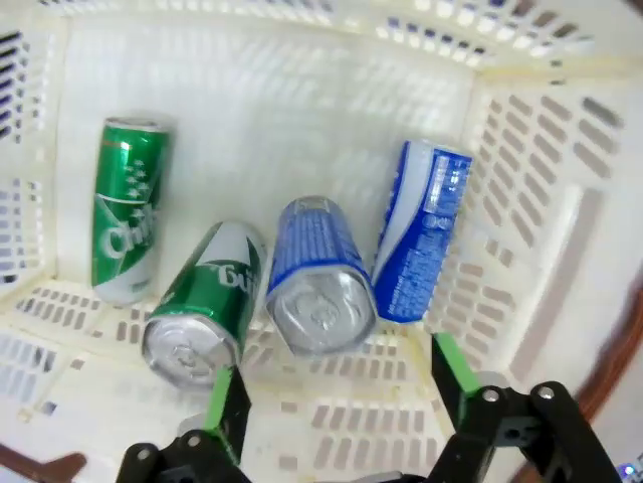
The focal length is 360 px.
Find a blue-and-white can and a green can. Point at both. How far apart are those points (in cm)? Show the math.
Blue-and-white can: at (422, 229), depth ≈ 24.2 cm
Green can: at (126, 211), depth ≈ 22.0 cm
Offset in the image plane ≈ 20.3 cm
Depth offset = 24.2 − 22.0 = 2.2 cm
Total distance = √(offset in the image plane² + depth offset²) = √(20.3² + 2.2²) = 20.4 cm
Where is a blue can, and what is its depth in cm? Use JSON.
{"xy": [316, 275], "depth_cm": 15.4}
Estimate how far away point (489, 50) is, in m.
0.179
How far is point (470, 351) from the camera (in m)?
0.210
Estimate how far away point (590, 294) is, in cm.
12.5
